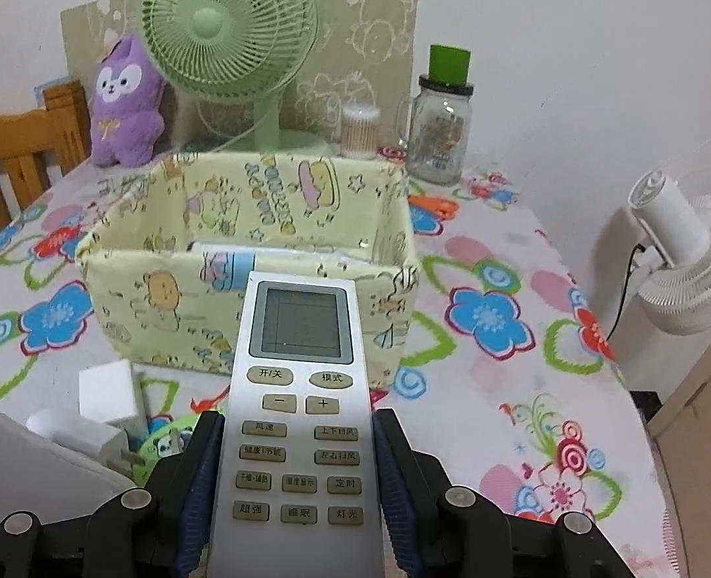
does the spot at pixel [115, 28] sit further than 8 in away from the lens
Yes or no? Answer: Yes
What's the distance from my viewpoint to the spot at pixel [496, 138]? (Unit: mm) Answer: It's about 629 mm away.
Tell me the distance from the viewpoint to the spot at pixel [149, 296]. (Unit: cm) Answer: It's roughly 20 cm from the lens.
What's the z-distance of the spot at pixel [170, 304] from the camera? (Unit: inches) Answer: It's roughly 8 in from the lens.
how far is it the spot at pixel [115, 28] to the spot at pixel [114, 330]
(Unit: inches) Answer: Around 23 in, point to point.
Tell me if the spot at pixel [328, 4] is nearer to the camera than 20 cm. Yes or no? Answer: No
